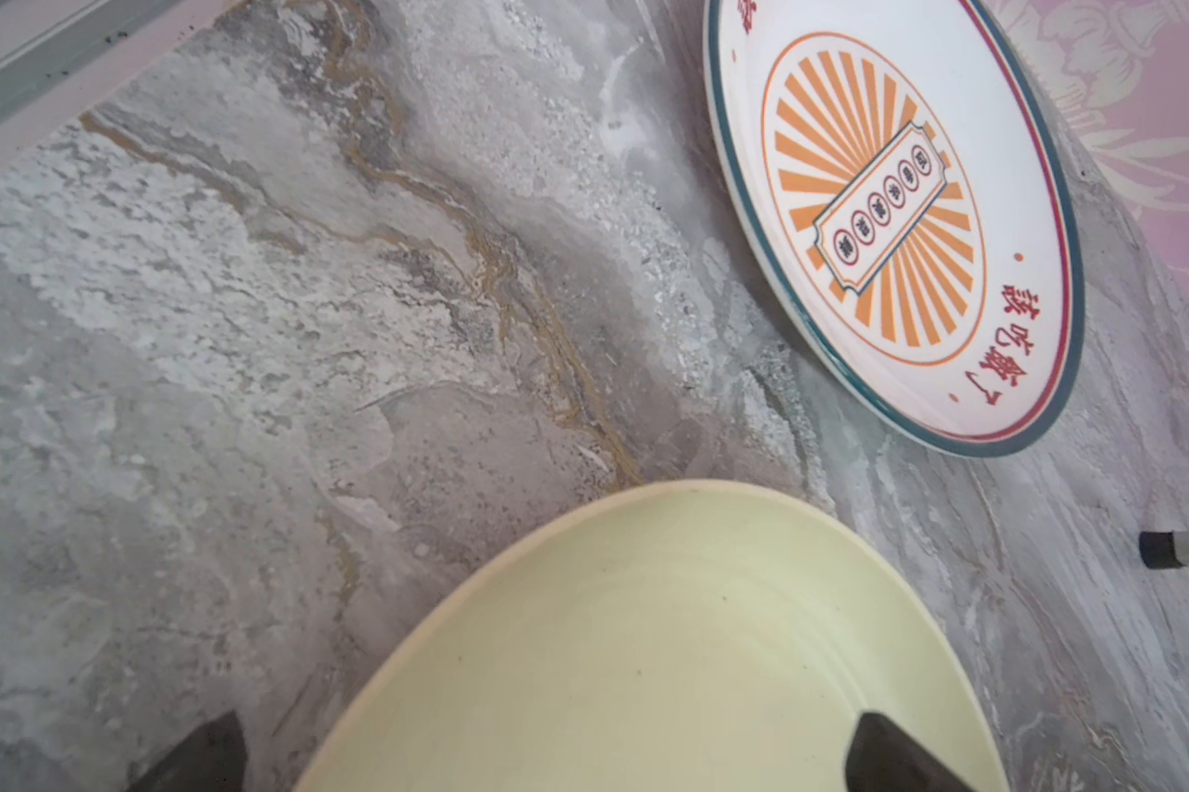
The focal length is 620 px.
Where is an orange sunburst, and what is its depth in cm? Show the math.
Position in the image: (886, 166)
Opposite edges: (793, 44), (953, 354)
Span in the image = √((953 - 793)² + (354 - 44)²) = 349 px
True span ≈ 12.4 cm
Distance = focal length × true span / span in the image = 620 × 12.4 / 349 = 22.0 cm
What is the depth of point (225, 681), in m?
0.115
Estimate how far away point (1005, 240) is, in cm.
26.4
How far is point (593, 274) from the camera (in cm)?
17.3
